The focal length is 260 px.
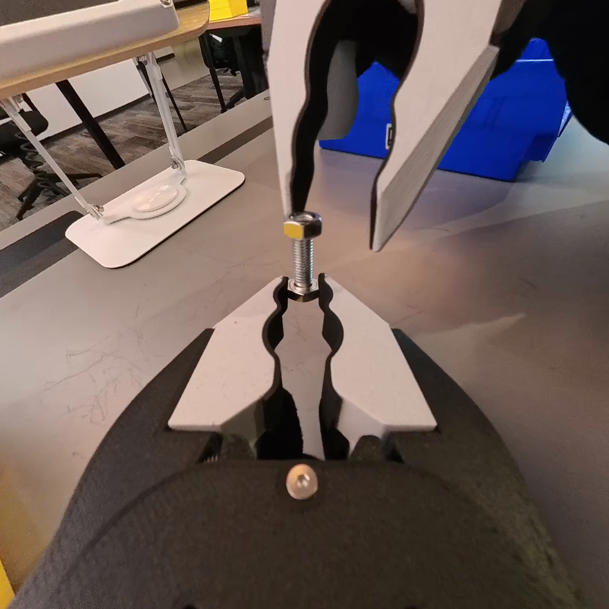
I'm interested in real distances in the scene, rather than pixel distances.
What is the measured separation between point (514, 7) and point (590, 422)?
0.645 feet

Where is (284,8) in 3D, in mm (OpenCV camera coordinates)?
(-7, -107, 92)

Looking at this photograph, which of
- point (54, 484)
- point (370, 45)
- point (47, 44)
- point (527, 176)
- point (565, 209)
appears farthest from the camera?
point (527, 176)

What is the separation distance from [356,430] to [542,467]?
142mm

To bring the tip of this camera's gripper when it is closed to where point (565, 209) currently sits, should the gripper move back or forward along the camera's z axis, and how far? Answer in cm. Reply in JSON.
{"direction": "forward", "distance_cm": 9.7}

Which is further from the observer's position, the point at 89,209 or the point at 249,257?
the point at 89,209

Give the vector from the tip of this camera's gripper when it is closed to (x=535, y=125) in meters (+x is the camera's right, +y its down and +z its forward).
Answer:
(0.214, -0.151, 0.085)

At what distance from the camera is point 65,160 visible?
273.0 cm

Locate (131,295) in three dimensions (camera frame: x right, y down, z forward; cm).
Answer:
(-18.0, -1.0, 26.5)

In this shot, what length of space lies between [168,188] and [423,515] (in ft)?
1.460

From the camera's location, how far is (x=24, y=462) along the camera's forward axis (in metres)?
0.177

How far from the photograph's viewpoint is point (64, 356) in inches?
8.99

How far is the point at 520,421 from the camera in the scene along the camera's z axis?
0.493 ft

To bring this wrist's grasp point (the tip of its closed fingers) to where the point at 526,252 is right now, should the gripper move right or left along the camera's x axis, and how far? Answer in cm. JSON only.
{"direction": "right", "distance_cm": 19.5}

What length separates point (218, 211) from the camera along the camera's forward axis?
13.35 inches

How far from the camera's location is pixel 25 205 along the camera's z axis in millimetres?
1927

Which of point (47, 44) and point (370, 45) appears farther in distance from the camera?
point (47, 44)

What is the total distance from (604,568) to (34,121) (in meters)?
2.800

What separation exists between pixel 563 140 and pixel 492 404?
1.235 ft

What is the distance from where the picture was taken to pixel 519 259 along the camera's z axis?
0.725ft

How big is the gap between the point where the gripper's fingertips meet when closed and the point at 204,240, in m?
0.202

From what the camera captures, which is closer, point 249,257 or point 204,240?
point 249,257

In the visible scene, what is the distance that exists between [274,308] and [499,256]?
0.226 metres

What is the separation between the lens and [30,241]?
36.2cm

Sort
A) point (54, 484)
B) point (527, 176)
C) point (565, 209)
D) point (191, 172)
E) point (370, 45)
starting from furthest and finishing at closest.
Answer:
1. point (191, 172)
2. point (527, 176)
3. point (565, 209)
4. point (54, 484)
5. point (370, 45)

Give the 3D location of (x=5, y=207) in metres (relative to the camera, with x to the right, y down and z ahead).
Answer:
(-2.568, -0.830, 2.194)

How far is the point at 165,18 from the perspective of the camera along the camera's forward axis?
0.825 feet
